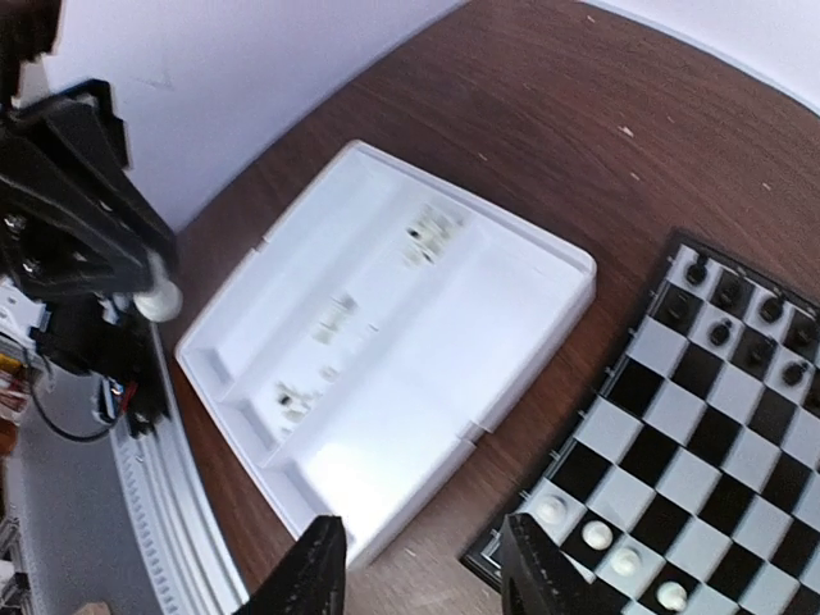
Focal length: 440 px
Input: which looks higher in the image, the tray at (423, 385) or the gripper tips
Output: the tray at (423, 385)
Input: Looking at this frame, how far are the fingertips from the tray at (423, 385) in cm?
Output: approx. 23.1 centimeters
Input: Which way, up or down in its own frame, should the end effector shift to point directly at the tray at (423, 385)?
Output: down
